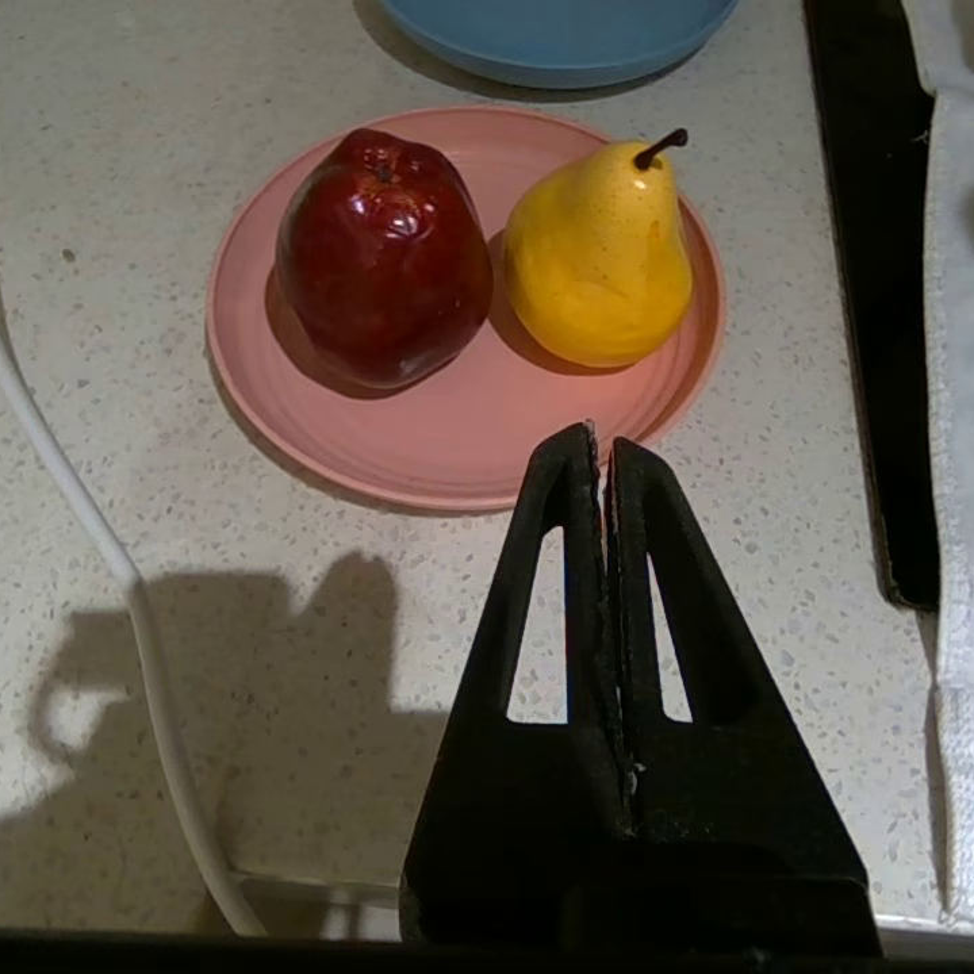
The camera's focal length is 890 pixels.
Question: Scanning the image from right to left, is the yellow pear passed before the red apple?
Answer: yes

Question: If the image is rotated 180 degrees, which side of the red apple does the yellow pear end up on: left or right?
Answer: left

